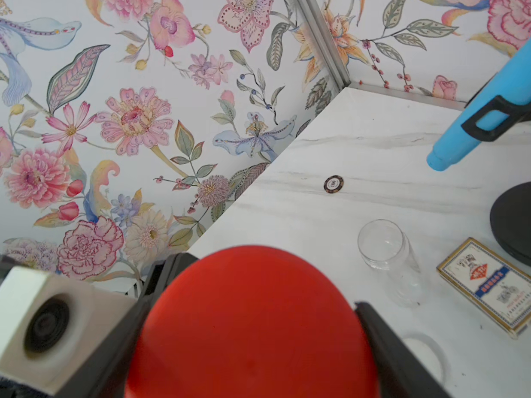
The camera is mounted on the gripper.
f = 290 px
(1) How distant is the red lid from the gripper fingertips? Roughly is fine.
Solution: 2 centimetres
